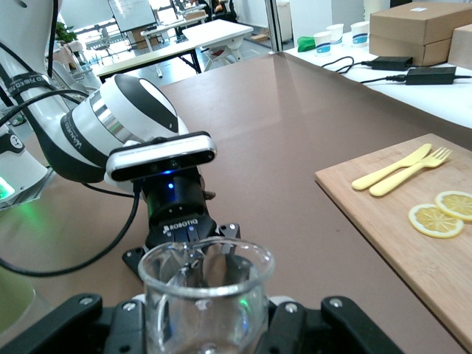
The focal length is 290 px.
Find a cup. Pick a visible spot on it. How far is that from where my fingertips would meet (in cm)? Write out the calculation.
Where the fingertips would meet: at (219, 282), depth ≈ 16.4 cm
Cup: at (207, 302), depth ≈ 11.7 cm
Forward = object depth - fingertip depth = 11.7 - 16.4 = -4.7 cm
Right of the fingertips ≈ -0.2 cm
Down from the fingertips ≈ -0.9 cm
Total distance = sqrt(forward^2 + right^2 + down^2) = sqrt((-4.7)^2 + (-0.2)^2 + (-0.9)^2) = 4.8 cm
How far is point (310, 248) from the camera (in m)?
0.402
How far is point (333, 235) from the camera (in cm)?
40.9
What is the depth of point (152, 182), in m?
0.332
